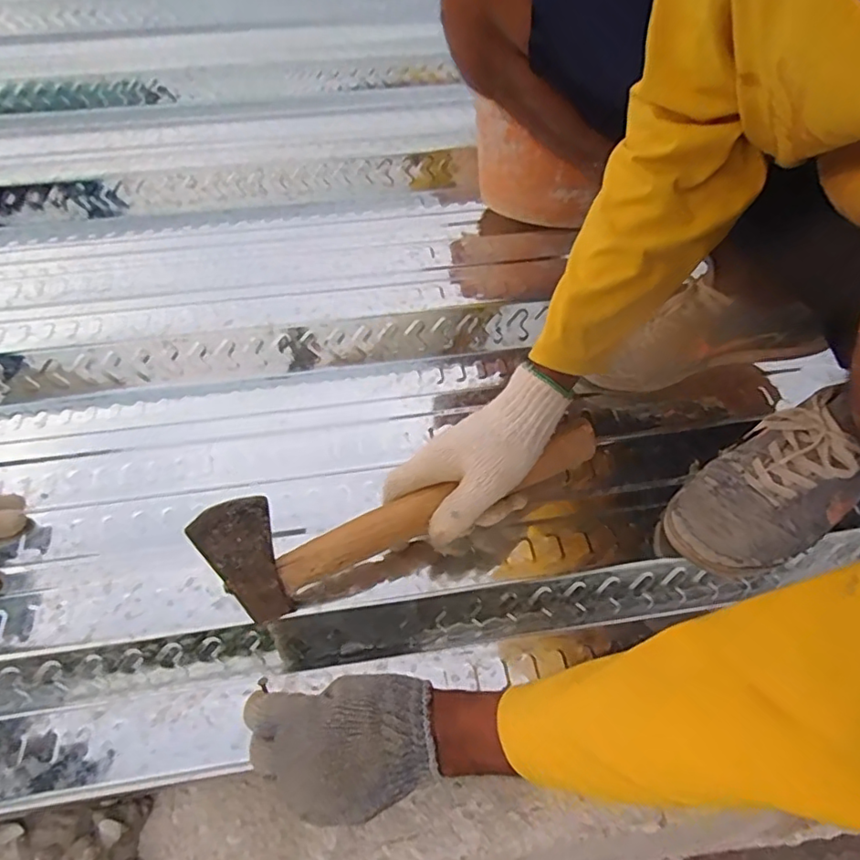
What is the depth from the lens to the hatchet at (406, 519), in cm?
50.7
